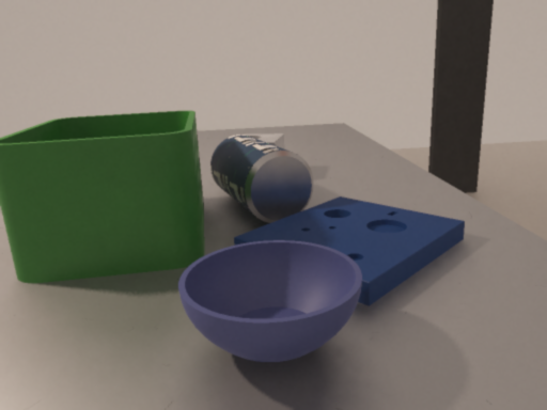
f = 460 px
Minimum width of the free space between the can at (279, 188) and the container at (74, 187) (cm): 1.5 cm
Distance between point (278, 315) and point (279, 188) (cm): 16.5 cm
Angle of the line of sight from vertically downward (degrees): 73°
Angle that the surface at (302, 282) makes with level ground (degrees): 54°
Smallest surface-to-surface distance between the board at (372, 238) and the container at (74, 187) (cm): 2.4 cm
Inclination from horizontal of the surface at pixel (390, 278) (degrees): 90°
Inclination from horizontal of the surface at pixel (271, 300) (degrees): 41°
